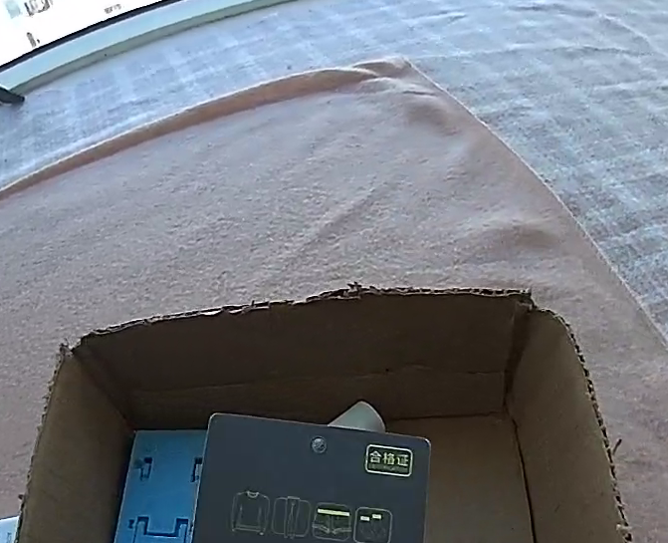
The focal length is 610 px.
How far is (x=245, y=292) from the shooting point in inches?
11.63

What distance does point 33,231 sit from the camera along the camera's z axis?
0.359 meters

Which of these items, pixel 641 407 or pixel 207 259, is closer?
pixel 641 407

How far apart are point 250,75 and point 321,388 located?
0.320 metres

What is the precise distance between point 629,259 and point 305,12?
387 millimetres

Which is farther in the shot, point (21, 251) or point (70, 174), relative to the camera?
point (70, 174)

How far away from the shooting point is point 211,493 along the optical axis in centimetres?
12.0

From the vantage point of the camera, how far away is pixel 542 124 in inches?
15.25

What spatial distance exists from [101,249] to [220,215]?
0.071 meters

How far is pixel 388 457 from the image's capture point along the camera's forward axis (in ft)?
0.410

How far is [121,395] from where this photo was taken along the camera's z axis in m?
0.220

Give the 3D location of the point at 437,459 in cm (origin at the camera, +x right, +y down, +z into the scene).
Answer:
(3.9, 6.8, 21.8)

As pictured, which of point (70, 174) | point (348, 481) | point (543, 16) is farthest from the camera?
point (543, 16)

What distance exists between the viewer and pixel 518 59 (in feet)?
1.501

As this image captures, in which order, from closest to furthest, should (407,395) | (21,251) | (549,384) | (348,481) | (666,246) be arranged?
(348,481), (549,384), (407,395), (666,246), (21,251)

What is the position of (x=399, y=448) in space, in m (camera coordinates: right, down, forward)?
(0.014, 0.037, 0.126)

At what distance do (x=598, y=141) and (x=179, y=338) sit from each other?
11.87 inches

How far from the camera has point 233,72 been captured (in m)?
0.476

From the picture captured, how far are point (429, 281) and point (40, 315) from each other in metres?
0.202

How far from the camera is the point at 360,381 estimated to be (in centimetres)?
22.2

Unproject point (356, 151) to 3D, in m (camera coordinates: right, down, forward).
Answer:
(0.014, -0.073, 0.368)

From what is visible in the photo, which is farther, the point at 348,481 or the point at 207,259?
the point at 207,259

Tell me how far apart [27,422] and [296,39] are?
385mm
